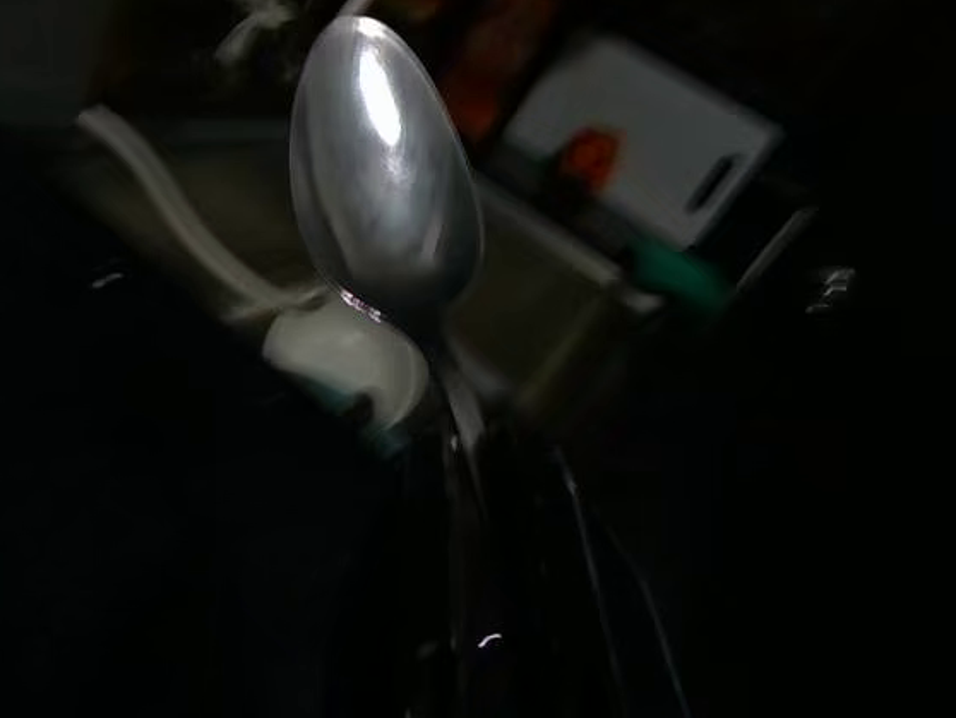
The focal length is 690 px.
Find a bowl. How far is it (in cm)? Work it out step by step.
Location: (346, 357)
Edges: (279, 315), (422, 395)
Size in pixels = √((422 − 279)² + (395 − 315)²) = 164 px
True size ≈ 14.6 cm
Distance from the camera = focal length × true size ÷ size in pixels = 690 × 14.6 ÷ 164 = 61.4 cm
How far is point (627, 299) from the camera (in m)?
0.776
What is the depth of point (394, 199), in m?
0.127
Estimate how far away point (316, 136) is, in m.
0.130
